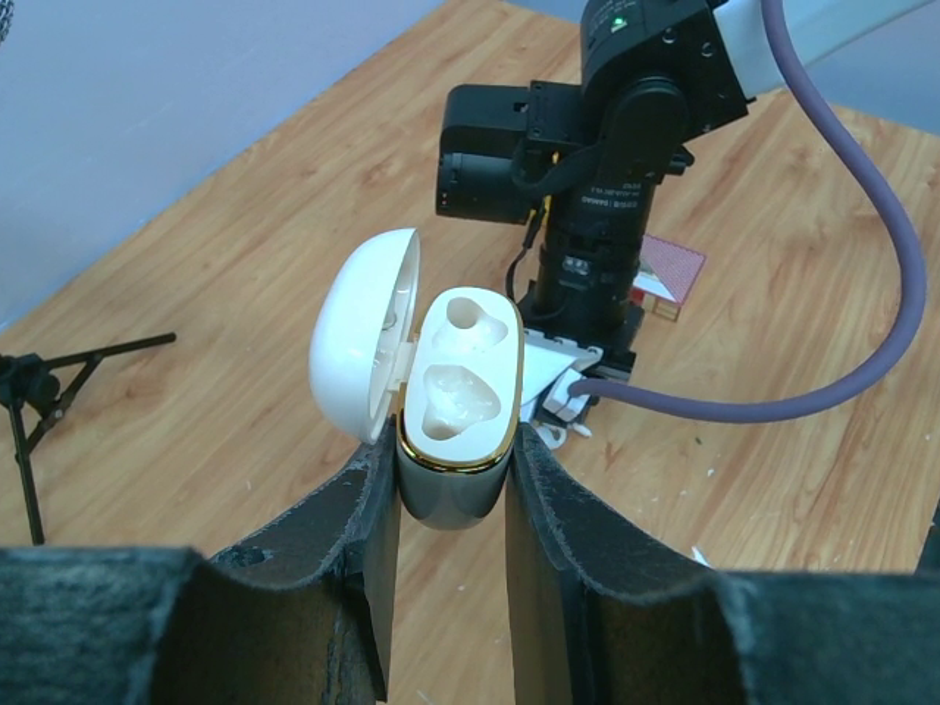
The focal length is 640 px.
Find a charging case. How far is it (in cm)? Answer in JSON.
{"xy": [453, 366], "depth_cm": 12.4}
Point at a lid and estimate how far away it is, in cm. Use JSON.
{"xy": [362, 348], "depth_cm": 10.5}
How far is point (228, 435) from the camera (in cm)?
49.3
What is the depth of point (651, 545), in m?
0.077
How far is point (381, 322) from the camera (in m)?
0.107
